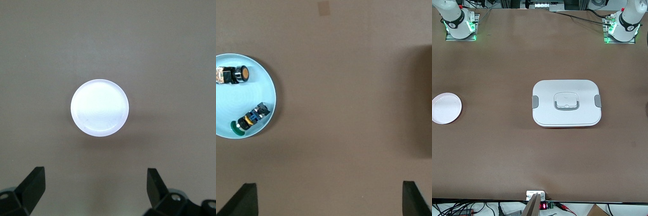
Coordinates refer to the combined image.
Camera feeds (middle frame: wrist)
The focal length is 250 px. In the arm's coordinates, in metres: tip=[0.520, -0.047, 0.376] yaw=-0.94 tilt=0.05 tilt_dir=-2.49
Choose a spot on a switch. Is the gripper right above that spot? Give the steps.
Switch: pixel (232, 74)
Spot straight below the gripper: (342, 97)
Error right in the picture ≈ -0.225 m
Error up in the picture ≈ 0.057 m
Picture right, in the arm's axes = (cos(yaw), sin(yaw)) = (cos(-0.94), sin(-0.94)) = (0.590, -0.808)
Picture up, in the arm's axes = (-sin(yaw), cos(yaw)) = (0.808, 0.590)
Move = error right · picture right + error up · picture up = -0.225 · (0.590, -0.808) + 0.057 · (0.808, 0.590) = (-0.087, 0.215) m
Goal = tip + move = (0.520, -0.047) + (-0.087, 0.215) = (0.433, 0.168) m
Distance to move = √((-0.087)² + 0.215²) = 0.232 m
Lined up (within 0.02 m)? 0.232 ≥ 0.02, so no
